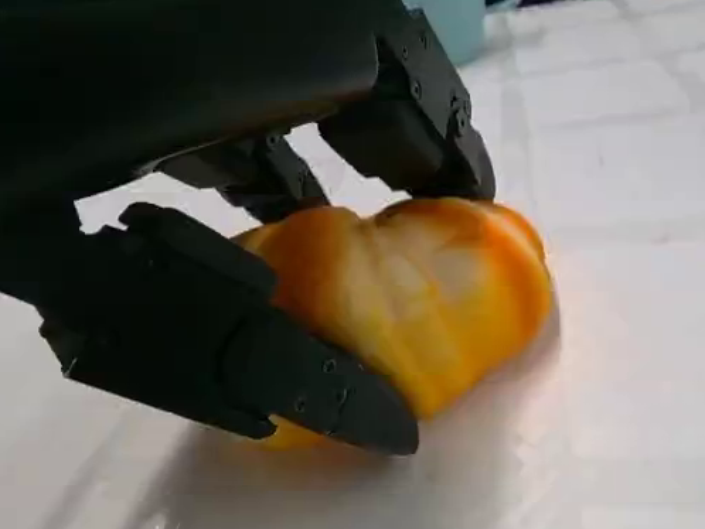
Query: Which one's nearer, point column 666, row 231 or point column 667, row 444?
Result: Point column 667, row 444
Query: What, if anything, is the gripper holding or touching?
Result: An orange and yellow bread-like roll
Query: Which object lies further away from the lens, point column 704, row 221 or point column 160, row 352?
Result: Point column 704, row 221
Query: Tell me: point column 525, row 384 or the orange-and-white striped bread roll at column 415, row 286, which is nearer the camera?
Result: The orange-and-white striped bread roll at column 415, row 286
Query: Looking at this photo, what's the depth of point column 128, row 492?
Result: 155 mm
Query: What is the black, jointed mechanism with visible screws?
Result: A robotic hand
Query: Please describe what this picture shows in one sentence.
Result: A black robotic hand grips a soft-looking, orange and pale yellow item resembling a bread roll above a white surface, with part of a light blue object visible at the top.
